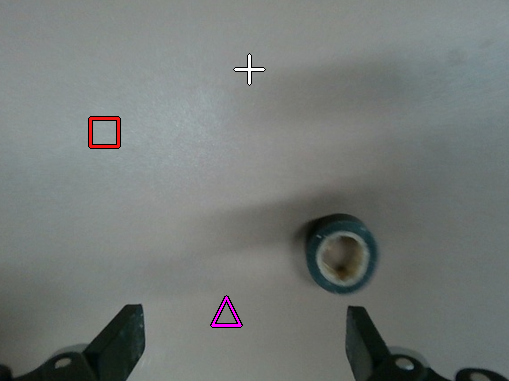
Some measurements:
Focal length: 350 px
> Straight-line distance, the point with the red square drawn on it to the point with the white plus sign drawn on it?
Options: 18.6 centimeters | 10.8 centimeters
10.8 centimeters
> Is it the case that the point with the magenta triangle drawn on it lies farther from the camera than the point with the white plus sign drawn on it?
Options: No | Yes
Yes
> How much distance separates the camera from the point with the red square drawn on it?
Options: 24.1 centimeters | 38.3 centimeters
24.1 centimeters
